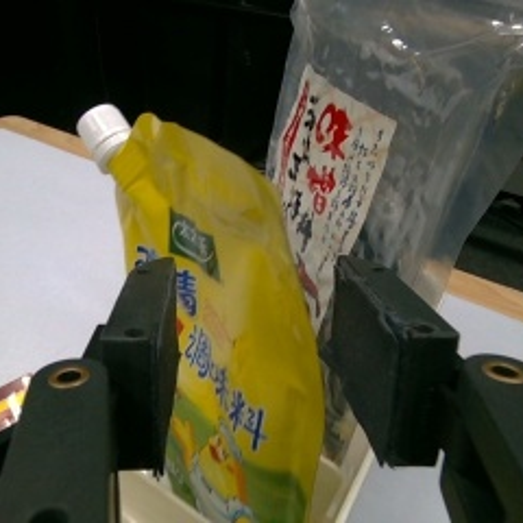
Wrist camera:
In the camera image, which way does the gripper travel when it goes straight from the yellow pouch over to the cap located at (105, 127): right or left?
(A) left
(B) right
A
With image rows numbered from the top starting at zero, is the row number of the yellow pouch smaller than that of the cap located at (105, 127)?
(A) no
(B) yes
A
If the robot pushed the yellow pouch sideways toward the cap located at (105, 127), would it push to the right or left, as seen by the camera?
(A) right
(B) left
B
